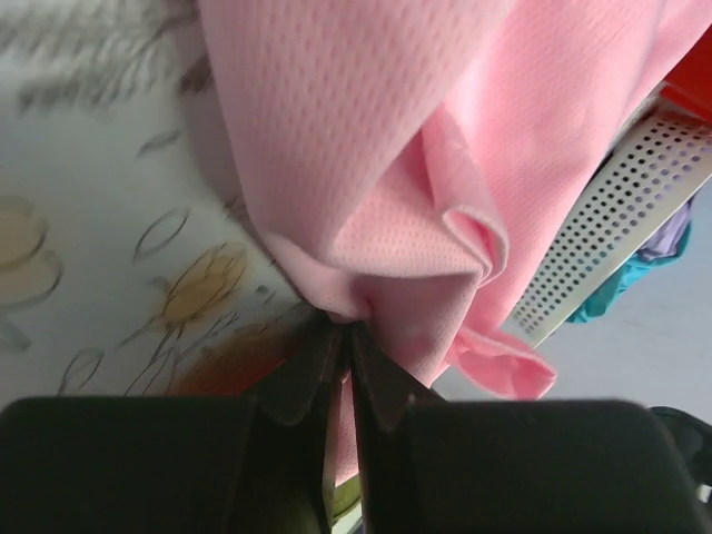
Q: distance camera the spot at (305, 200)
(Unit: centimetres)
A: 6.5 centimetres
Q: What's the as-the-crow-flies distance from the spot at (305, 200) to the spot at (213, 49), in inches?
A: 0.9 inches
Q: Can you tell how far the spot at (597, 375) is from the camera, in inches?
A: 30.6 inches
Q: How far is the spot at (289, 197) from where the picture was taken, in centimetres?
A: 6.5 centimetres
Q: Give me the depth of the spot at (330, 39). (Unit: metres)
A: 0.048 metres
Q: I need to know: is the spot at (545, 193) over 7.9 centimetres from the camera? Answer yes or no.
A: yes
